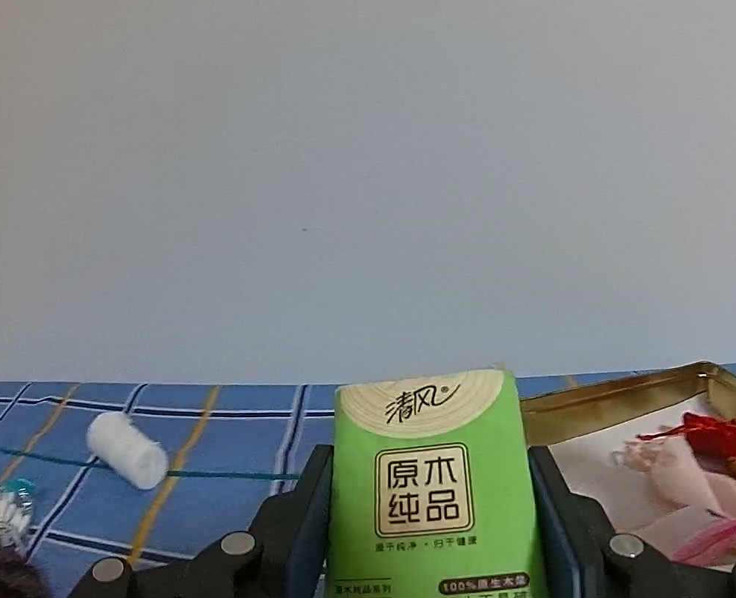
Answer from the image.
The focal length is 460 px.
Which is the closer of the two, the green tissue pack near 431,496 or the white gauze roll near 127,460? The green tissue pack
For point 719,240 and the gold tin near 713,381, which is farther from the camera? Point 719,240
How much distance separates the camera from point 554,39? Around 30.2 cm
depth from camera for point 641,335 Around 38.1 cm
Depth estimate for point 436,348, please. Around 38.7 cm
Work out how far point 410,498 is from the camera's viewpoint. Around 9.1 cm
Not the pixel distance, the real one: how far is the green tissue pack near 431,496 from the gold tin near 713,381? Around 33.0 cm
